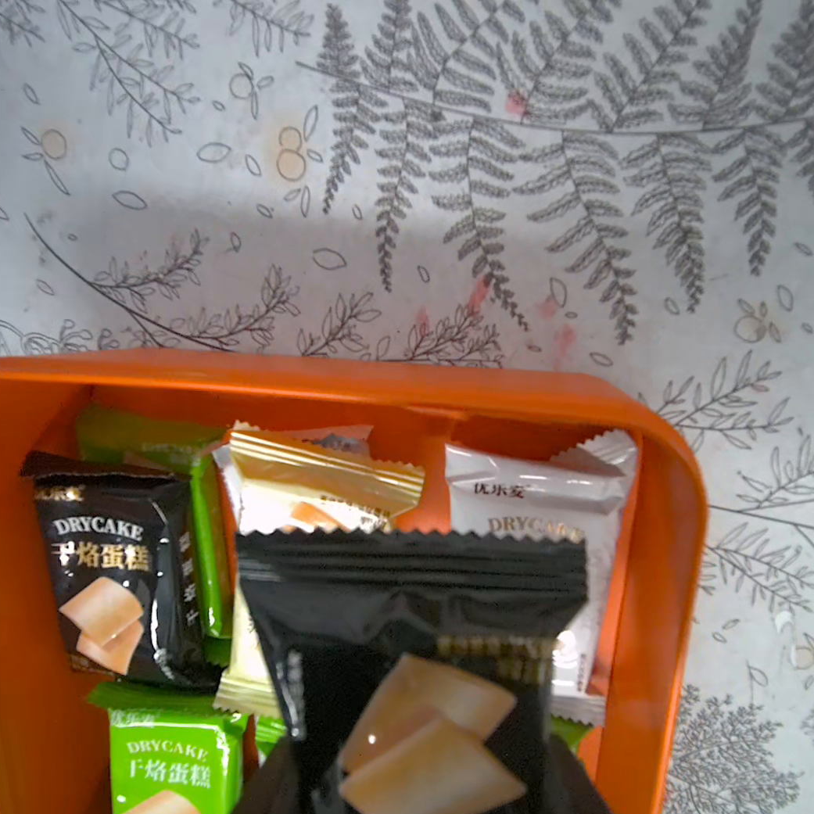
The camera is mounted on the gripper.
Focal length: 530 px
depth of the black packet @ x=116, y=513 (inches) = 6.1
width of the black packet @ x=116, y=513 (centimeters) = 4.5
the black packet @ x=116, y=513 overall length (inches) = 2.6
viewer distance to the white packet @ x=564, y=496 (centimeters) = 14.6
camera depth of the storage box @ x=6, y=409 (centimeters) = 14.5
